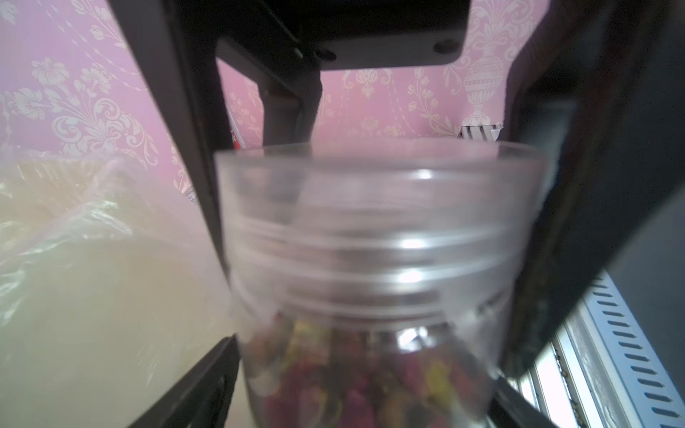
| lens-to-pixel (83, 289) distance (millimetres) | 100 |
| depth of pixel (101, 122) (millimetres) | 506 |
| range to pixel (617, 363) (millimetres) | 248 |
